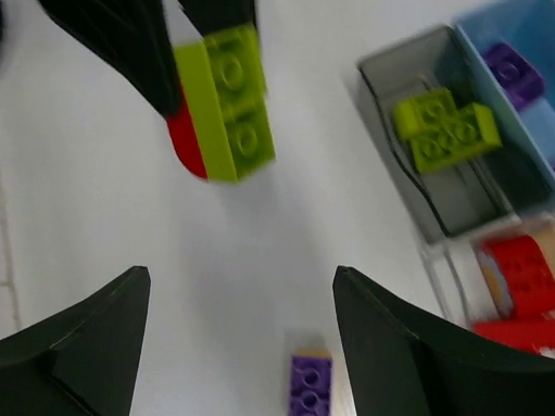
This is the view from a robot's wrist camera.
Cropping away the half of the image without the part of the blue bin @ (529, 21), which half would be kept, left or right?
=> right
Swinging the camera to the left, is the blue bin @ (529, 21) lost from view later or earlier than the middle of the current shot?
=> earlier
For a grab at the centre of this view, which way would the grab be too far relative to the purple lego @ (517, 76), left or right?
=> left
